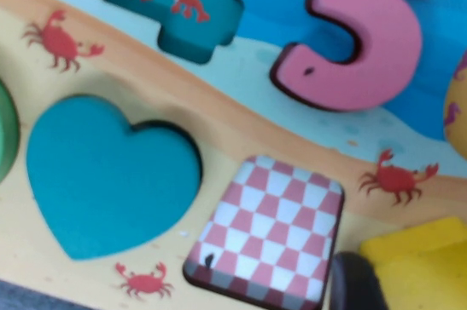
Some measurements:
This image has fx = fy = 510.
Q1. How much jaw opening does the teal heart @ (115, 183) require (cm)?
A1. roughly 2.9 cm

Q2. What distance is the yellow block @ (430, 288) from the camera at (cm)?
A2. 9.2 cm.

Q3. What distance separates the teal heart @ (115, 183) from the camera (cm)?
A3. The teal heart @ (115, 183) sits about 9.0 cm away.

